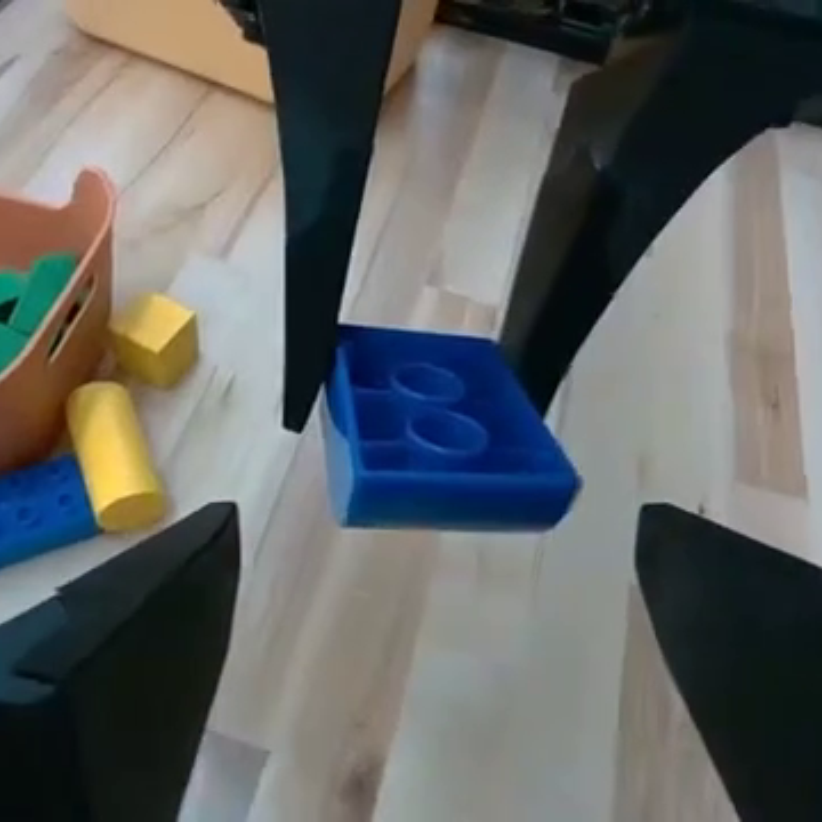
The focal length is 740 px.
Suppose the small yellow block at 151,329 is to be moved into the blue block at 446,457's column of the photo. Is the needed shift toward the left?
A: yes
B: no
B

Compared with the small yellow block at 151,329, does the blue block at 446,457 need the focus ring turned more toward infinity?
A: no
B: yes
A

In a depth visualization where nearer surfaces are drawn brighter, which would appear brighter, the yellow cylinder at 122,480 or the blue block at 446,457?
A: the blue block
B: the yellow cylinder
A

To slide the yellow cylinder at 122,480 toward the blue block at 446,457, which way do I push it, right or left, from the camera's view?
A: left
B: right
B

Using clock directions with 12 straight ahead, is the yellow cylinder at 122,480 nearer 3 o'clock or 9 o'clock for someone in front of the camera facing it?
A: 9 o'clock
B: 3 o'clock
B

Before grasping, the arm should get the small yellow block at 151,329 into the image centre. Should the camera yaw left or right?
A: right
B: left
B

